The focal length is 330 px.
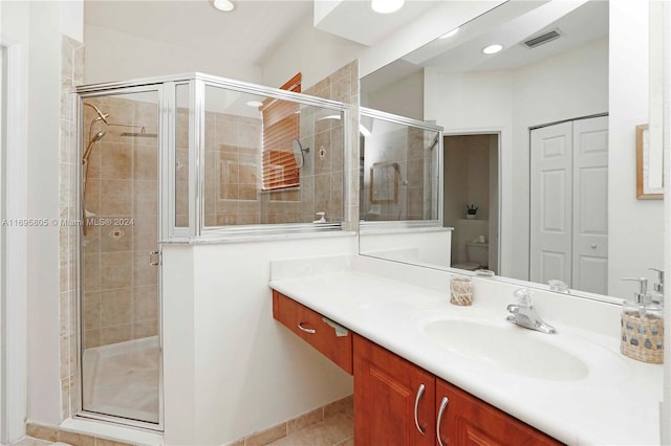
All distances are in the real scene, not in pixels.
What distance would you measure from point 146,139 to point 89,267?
2.60 feet

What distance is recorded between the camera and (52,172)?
1.63 m

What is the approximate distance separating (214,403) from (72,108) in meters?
1.62

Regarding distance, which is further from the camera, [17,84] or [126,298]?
[126,298]

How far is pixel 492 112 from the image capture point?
129 cm

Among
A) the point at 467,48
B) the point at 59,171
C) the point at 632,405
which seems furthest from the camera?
the point at 59,171

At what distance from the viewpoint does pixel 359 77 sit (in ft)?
6.44

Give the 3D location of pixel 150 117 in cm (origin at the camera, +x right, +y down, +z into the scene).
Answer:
(-93, -53, 166)

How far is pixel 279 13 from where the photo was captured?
2.42 meters

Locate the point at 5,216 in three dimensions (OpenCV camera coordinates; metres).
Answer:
(-1.60, -0.03, 1.60)

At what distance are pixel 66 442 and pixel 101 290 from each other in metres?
0.80

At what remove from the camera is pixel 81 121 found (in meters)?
1.72

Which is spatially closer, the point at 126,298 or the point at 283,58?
the point at 126,298

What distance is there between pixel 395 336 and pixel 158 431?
1.41 metres

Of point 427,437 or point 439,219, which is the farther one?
point 439,219

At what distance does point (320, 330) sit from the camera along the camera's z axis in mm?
1280

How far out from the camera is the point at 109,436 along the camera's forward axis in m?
1.62

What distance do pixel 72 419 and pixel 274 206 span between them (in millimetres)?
1496

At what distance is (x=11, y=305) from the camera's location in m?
1.62

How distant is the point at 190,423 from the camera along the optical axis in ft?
4.94

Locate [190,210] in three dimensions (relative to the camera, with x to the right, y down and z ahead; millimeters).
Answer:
(-674, -56, 1535)

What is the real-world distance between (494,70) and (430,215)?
64 cm

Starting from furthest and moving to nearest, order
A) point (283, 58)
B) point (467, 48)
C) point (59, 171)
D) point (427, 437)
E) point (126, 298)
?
point (283, 58) → point (126, 298) → point (59, 171) → point (467, 48) → point (427, 437)
